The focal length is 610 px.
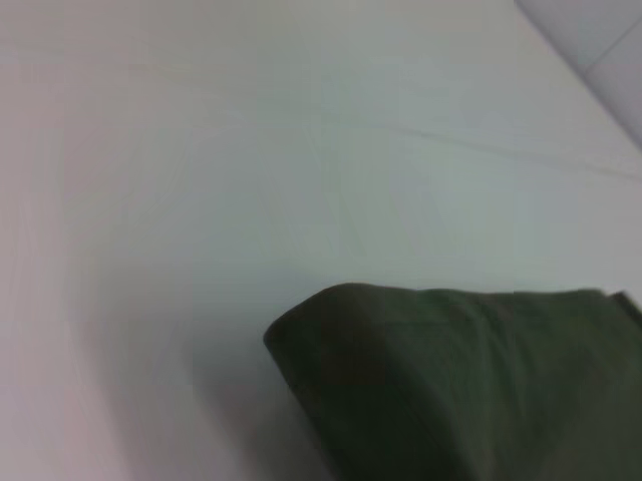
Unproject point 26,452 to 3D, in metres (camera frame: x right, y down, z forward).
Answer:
(-0.082, 0.060, 0.176)

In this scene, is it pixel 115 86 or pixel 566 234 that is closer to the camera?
pixel 115 86

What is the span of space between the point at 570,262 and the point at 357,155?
0.617 feet

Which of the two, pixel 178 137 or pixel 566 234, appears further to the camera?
pixel 566 234

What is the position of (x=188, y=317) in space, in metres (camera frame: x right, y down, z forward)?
(-0.048, 0.028, 0.236)

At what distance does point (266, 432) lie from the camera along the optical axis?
0.728 feet

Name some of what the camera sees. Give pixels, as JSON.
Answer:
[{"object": "shirt", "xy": [451, 380]}]

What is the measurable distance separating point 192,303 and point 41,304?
0.180 feet

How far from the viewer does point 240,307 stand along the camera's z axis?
9.97 inches

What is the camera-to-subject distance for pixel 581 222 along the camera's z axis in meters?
0.517

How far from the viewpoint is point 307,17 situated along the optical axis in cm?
48.4

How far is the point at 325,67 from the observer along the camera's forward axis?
0.444m

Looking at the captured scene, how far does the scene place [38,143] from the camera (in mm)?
253

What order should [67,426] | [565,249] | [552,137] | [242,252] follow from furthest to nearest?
[552,137], [565,249], [242,252], [67,426]

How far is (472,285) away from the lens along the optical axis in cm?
36.1

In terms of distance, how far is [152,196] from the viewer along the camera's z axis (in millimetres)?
267

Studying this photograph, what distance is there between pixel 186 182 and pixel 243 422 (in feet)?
0.389

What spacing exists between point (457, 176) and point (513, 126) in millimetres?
170
